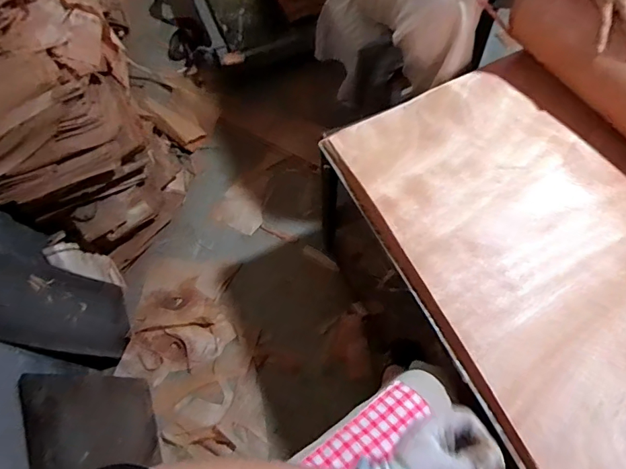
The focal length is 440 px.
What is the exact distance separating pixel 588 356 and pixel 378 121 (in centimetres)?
48.6

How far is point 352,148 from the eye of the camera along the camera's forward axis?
2.425ft

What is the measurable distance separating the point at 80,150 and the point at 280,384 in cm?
73.4

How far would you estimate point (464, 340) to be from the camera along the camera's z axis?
594mm

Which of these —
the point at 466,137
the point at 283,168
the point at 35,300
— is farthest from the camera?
the point at 283,168

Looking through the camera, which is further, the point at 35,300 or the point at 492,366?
the point at 35,300

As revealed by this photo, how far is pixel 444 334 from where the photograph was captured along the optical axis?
1.999ft

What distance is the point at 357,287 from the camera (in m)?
1.170

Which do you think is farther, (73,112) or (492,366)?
(73,112)

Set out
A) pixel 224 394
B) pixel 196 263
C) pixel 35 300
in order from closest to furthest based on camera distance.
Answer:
pixel 35 300, pixel 224 394, pixel 196 263

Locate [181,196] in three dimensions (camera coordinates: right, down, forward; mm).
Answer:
(-394, -114, 1337)

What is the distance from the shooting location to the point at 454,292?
619 mm

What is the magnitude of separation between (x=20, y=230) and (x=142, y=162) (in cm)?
31.3

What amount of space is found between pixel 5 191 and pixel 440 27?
0.953 m

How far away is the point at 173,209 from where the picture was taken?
1.330 meters

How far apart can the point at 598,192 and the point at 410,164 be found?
11.48 inches

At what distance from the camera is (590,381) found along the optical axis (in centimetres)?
56.3

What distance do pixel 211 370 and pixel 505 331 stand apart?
2.615ft

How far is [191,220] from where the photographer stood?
4.289 feet

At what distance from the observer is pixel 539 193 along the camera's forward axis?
675 mm

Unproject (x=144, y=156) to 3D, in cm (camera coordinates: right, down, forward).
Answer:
(-42.2, -19.7, 111.9)

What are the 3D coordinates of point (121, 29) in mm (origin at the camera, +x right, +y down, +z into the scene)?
(-715, -765, 1667)

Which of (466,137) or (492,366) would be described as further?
(466,137)
